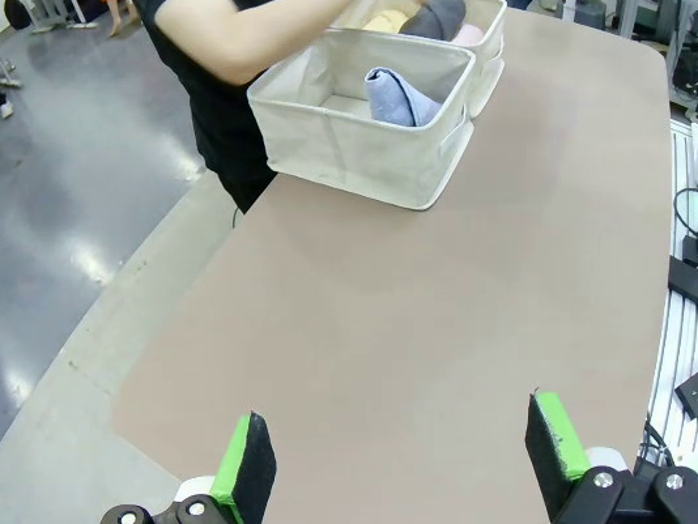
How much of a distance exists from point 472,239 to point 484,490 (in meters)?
0.32

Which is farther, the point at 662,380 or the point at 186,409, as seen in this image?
the point at 662,380

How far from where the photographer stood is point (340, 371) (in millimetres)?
528

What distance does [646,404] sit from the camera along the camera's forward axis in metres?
0.46

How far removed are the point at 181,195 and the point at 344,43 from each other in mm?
1518

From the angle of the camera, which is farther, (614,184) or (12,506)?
(12,506)

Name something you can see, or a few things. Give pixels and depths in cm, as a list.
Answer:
- dark grey rolled towel (435,16): 71.9 cm
- periwinkle blue towel (401,97): 56.0 cm

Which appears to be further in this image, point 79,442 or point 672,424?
point 79,442

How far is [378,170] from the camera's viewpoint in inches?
24.61

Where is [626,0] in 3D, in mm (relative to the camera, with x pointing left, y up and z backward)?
(-1367, 1306, -1800)

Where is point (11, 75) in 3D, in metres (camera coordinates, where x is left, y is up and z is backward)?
(3.003, 1.703, -3.223)

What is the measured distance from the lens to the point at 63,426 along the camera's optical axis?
1.42 metres

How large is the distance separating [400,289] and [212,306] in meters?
0.24

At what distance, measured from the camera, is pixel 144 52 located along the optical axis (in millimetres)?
3018

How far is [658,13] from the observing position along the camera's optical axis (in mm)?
2188

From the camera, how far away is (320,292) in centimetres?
59.4

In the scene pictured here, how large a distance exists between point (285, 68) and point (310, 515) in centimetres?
62.5

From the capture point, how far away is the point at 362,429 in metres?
0.49
